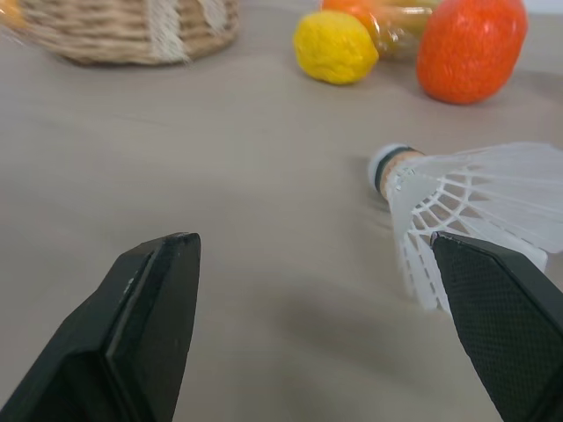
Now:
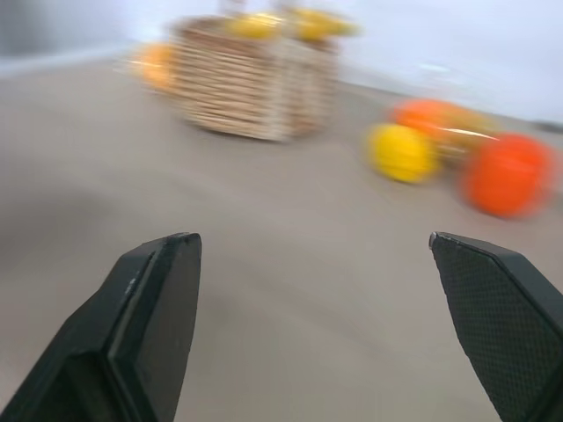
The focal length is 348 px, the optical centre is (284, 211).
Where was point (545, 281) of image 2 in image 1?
on the gripper
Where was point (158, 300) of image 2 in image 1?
on the gripper
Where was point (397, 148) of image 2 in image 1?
[329, 39]
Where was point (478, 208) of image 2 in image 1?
[441, 98]
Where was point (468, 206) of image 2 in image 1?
[428, 97]
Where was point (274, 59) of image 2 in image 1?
out of view
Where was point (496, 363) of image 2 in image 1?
on the gripper
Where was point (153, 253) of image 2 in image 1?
on the gripper
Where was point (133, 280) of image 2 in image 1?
on the gripper
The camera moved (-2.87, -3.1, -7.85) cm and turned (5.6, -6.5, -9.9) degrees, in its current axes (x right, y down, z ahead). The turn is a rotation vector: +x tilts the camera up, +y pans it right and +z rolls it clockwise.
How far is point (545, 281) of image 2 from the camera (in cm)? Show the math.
In image 1: it moves with the camera, so can't triangulate
Estimated depth ≈ 6.8 cm
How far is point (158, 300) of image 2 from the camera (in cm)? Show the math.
In image 1: it moves with the camera, so can't triangulate
Estimated depth ≈ 6.4 cm
